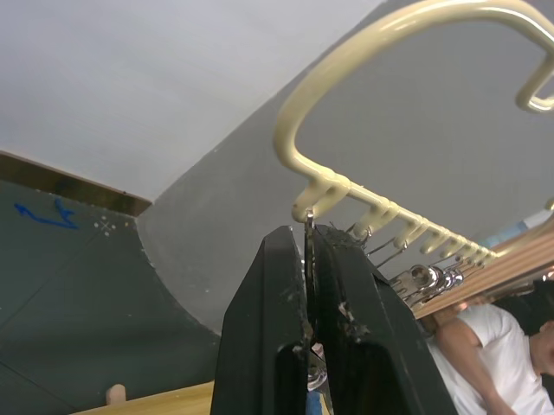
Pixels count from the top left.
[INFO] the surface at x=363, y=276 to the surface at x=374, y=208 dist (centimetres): 5.3
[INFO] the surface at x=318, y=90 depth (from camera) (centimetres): 7.5
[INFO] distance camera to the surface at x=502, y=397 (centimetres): 100.5
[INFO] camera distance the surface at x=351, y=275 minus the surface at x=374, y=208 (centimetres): -4.8
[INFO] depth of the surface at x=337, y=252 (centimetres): 7.8
